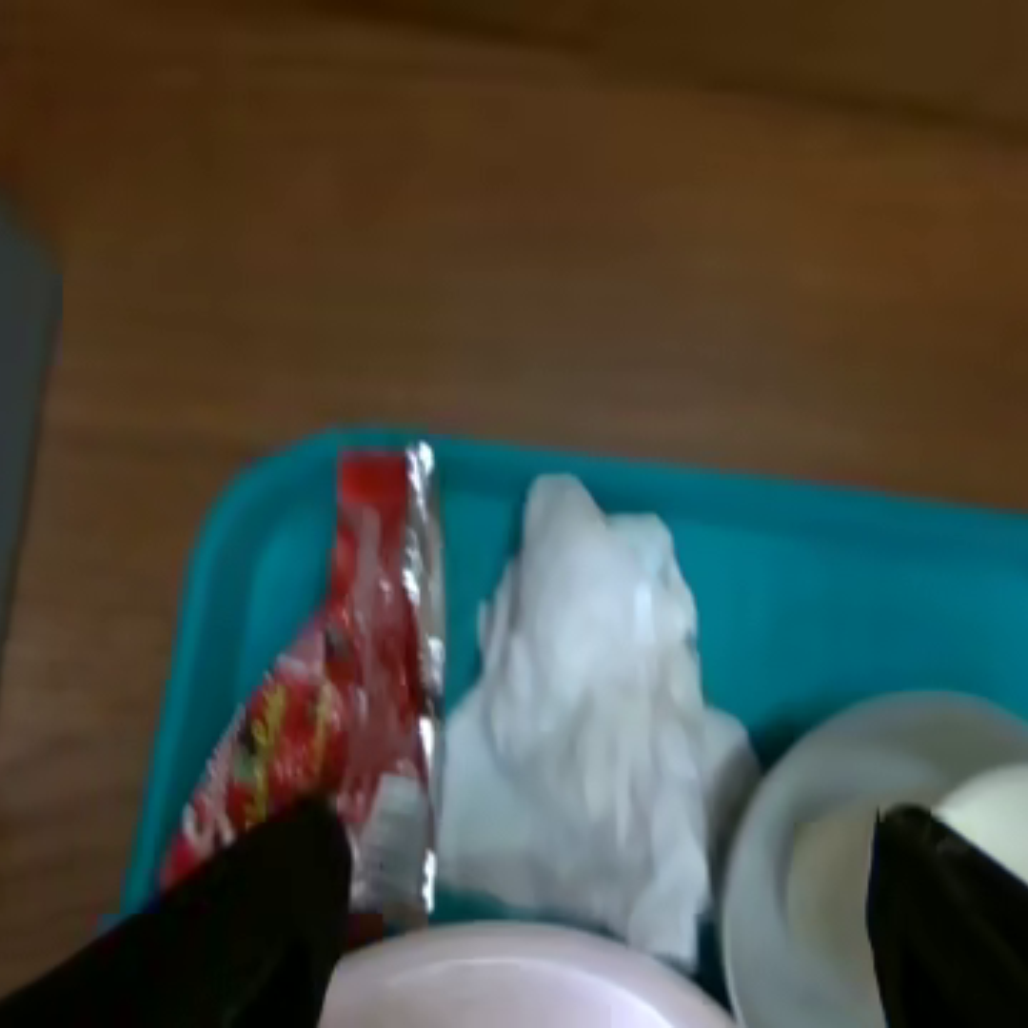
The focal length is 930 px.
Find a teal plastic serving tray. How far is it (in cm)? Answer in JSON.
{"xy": [875, 595], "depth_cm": 30.8}
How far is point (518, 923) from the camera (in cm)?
24.6
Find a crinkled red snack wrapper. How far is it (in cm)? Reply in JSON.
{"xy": [335, 729], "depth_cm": 25.6}
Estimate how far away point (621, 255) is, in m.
0.326
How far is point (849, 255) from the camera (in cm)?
34.4
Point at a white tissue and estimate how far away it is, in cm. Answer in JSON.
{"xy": [601, 769], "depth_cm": 25.0}
